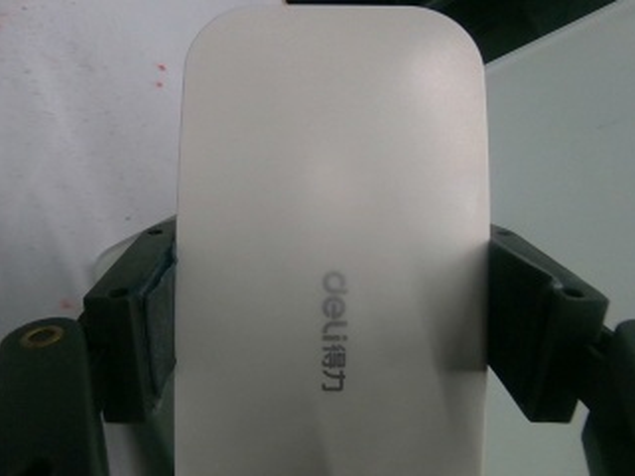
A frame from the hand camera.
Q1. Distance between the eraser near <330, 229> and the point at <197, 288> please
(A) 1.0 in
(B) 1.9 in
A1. A

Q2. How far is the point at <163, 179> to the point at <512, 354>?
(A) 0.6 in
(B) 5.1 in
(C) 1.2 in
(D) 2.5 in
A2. B

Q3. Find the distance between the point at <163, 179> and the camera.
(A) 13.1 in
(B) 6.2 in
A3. B

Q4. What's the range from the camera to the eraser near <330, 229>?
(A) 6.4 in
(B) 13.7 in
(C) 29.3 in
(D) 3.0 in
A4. D

